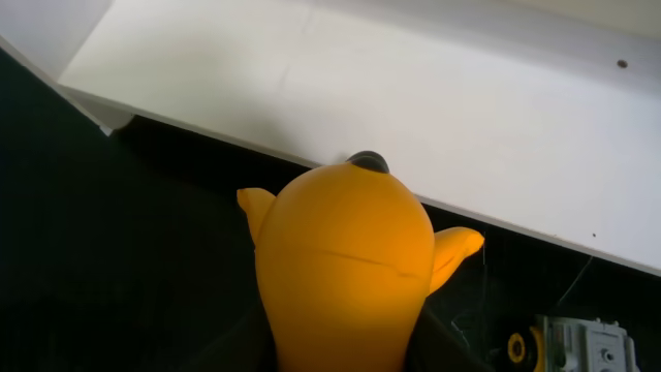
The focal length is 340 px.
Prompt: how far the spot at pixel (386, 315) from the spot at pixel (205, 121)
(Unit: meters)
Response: 0.211

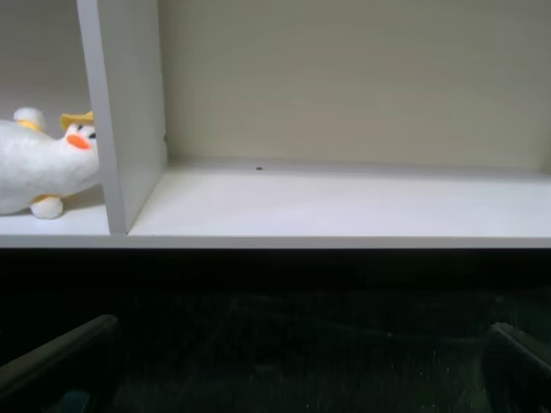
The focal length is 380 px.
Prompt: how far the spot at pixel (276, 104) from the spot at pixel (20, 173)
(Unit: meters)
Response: 0.267

